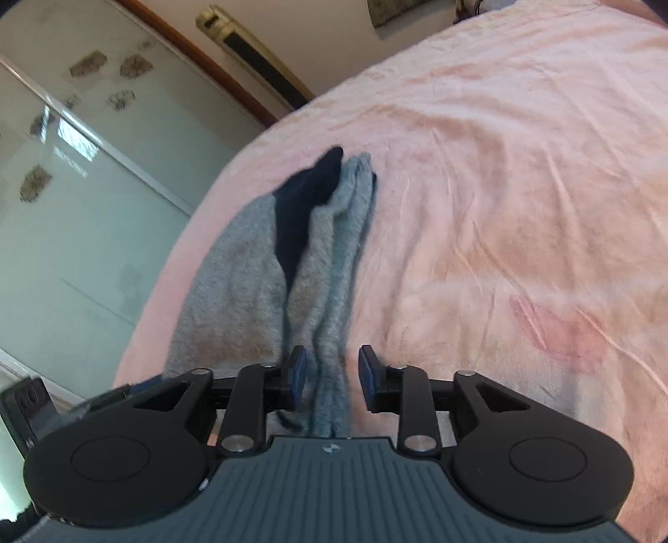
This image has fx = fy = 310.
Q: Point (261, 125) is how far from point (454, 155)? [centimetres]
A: Approximately 152.3 cm
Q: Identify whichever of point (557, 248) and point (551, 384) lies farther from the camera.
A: Point (557, 248)
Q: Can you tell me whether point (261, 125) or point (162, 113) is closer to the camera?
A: Point (162, 113)
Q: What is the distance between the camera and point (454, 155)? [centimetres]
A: Approximately 22.1 cm
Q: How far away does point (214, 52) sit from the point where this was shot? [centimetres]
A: Approximately 116.0 cm
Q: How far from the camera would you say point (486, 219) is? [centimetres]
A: Approximately 16.9 cm
